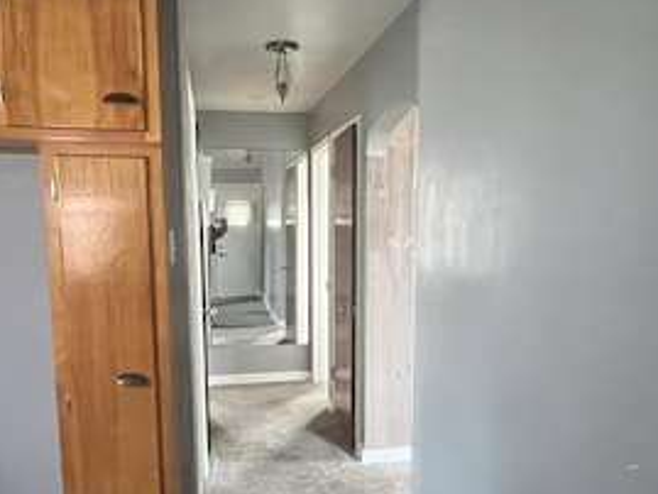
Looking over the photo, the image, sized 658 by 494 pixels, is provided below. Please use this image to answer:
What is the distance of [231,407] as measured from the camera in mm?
5070

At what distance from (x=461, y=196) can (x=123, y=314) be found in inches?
48.4

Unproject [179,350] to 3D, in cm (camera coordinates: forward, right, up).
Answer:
(239, -57, -41)

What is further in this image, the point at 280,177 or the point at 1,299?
the point at 280,177

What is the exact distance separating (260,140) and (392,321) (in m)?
2.29

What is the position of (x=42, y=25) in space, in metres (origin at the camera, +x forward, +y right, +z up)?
(1.99, -0.84, 0.63)

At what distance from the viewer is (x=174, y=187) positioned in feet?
7.96

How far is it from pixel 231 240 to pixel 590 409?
17.0ft

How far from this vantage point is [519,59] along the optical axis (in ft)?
6.26

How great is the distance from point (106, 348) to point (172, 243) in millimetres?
462

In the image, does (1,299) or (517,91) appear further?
(1,299)

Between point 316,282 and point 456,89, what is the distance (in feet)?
11.7

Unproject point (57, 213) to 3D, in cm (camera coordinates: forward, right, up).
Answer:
(202, -84, 9)

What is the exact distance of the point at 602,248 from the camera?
147cm

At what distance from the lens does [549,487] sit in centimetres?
164

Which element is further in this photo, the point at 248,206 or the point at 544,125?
the point at 248,206

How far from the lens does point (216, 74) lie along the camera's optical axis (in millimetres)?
4119

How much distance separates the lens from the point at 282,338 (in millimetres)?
6135

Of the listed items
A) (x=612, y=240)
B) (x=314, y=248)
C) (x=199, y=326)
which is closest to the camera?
(x=612, y=240)

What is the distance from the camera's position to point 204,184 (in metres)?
4.35

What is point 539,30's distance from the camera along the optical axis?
180 centimetres

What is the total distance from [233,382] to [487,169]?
431 cm

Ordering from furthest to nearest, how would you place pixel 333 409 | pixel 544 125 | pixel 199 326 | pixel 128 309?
pixel 333 409, pixel 199 326, pixel 128 309, pixel 544 125
